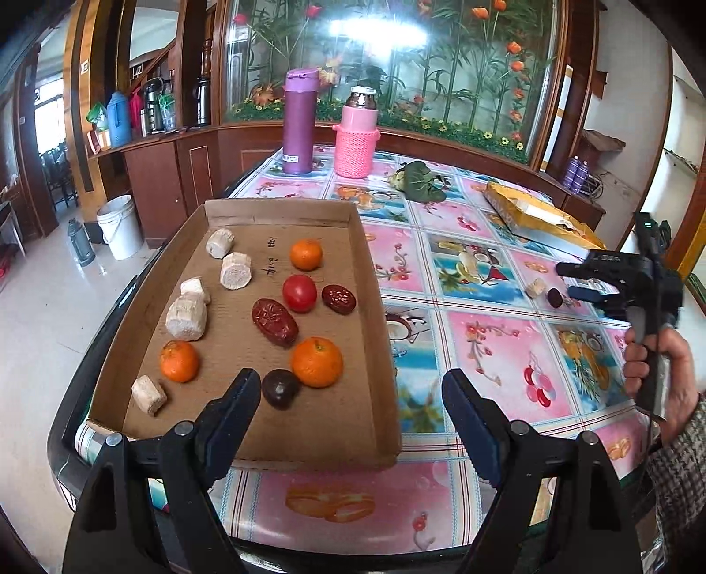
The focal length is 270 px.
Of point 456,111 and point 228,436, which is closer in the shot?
point 228,436

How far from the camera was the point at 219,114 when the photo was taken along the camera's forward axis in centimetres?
107.3

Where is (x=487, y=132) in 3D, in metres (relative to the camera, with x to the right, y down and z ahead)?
(0.756, -0.917, 1.170)

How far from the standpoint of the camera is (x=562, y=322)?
27.3 cm

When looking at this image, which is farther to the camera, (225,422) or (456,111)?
(456,111)

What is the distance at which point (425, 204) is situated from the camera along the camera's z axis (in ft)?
1.485

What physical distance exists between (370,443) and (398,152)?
1.356m

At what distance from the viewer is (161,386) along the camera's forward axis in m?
0.164

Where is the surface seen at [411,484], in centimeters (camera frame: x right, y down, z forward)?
(3.8, 12.1, 14.3)

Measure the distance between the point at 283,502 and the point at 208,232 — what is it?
0.321 m

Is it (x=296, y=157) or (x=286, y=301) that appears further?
(x=296, y=157)

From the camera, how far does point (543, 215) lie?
532mm

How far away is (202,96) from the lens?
40.35 inches

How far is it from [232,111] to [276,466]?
5.236ft

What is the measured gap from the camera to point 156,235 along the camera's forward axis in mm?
1382

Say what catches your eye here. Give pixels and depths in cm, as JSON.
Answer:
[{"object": "shallow cardboard tray", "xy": [366, 274], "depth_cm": 25.0}, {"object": "purple flask", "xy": [300, 122], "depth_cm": 42.9}, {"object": "dark fruit", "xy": [279, 387], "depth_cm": 16.3}, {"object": "tomato", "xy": [298, 293], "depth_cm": 22.2}, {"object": "pink knitted bottle", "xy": [357, 132], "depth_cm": 43.3}]

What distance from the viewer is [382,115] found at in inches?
45.78

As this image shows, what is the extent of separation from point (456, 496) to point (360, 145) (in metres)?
0.526
